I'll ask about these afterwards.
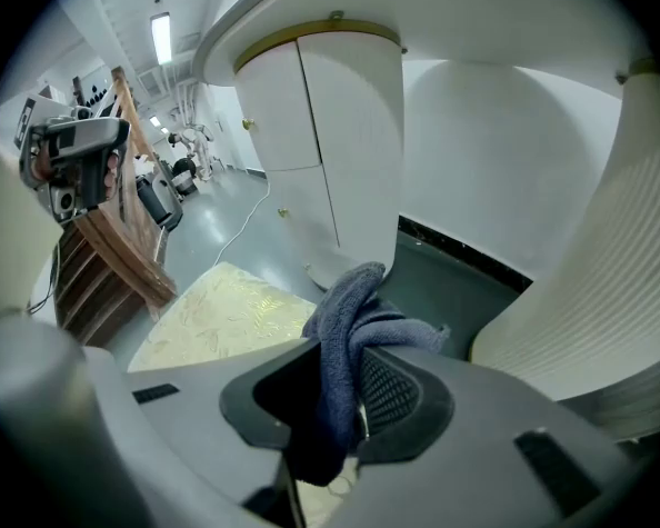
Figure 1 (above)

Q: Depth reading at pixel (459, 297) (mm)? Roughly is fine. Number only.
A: 551
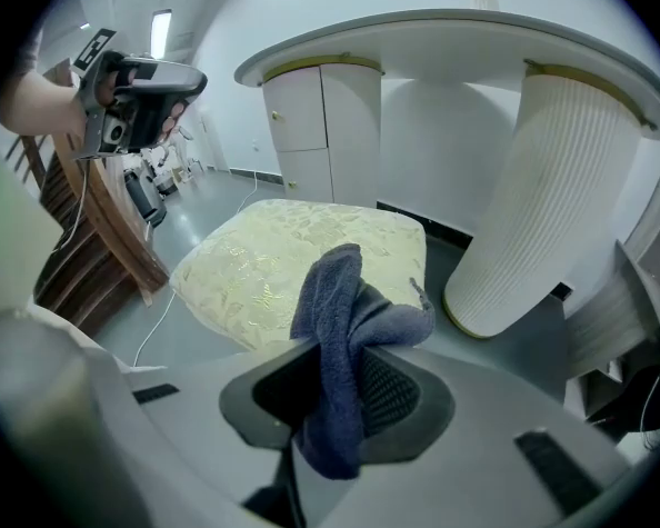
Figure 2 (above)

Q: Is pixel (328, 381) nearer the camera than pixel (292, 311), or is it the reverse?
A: pixel (328, 381)
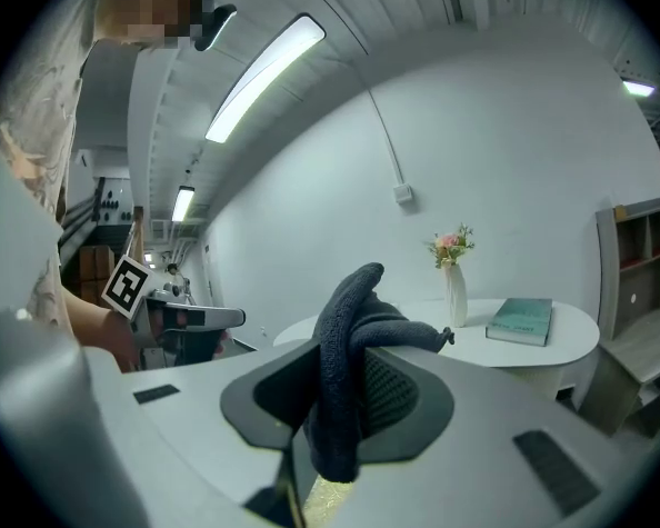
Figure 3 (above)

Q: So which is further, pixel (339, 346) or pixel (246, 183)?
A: pixel (246, 183)
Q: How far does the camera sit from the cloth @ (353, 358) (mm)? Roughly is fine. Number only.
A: 93
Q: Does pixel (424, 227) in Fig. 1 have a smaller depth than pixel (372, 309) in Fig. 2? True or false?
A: false
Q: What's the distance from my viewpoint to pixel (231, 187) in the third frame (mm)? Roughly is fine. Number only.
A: 2065
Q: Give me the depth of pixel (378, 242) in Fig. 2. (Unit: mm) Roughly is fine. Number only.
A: 197
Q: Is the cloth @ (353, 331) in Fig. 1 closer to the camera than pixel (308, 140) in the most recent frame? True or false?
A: true
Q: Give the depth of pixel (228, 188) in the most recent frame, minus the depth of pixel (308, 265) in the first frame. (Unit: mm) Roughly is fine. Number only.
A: 1534
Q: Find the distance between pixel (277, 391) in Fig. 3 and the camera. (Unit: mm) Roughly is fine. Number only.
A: 66
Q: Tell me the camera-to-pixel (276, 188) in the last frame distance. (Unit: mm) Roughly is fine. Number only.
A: 1430
